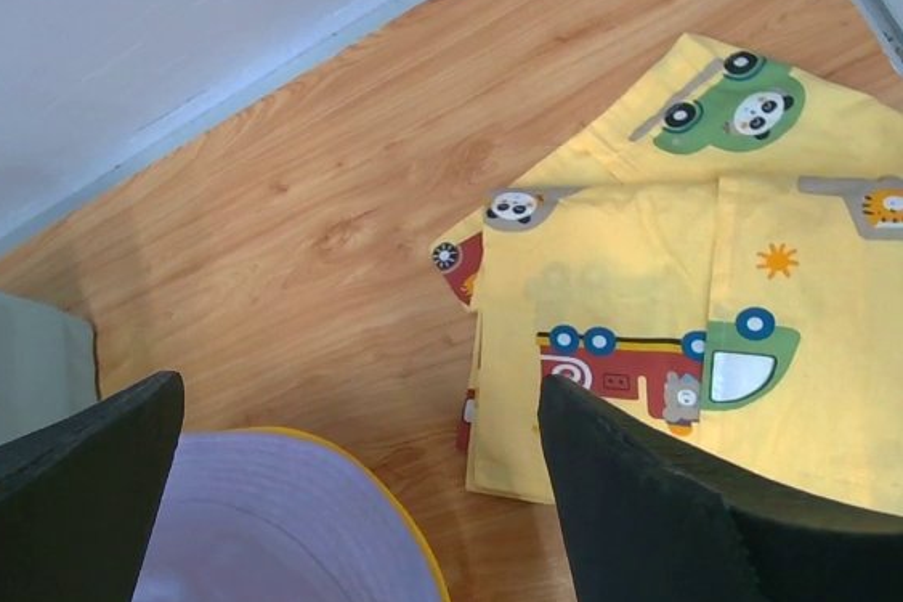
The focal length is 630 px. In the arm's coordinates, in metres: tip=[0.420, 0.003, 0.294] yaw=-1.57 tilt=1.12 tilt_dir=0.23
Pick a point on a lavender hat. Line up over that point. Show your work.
Lavender hat: pixel (291, 581)
Where the gripper would land: (556, 421)
Gap right in the picture: about -0.093 m
Gap up in the picture: about -0.075 m
Picture right, in the arm's axes = (cos(yaw), sin(yaw)) = (cos(-1.57), sin(-1.57)) = (0.001, -1.000)
Picture up, in the arm's axes = (-sin(yaw), cos(yaw)) = (1.000, 0.001)
Move = gap right * picture right + gap up * picture up = -0.093 * (0.001, -1.000) + (-0.075) * (1.000, 0.001) = (-0.075, 0.093) m
New position = tip + move = (0.420, 0.003) + (-0.075, 0.093) = (0.345, 0.096) m
Distance to move = sqrt((-0.075)^2 + 0.093^2) = 0.119 m
Lined up already (within 0.02 m)? 0.119 >= 0.02, so no
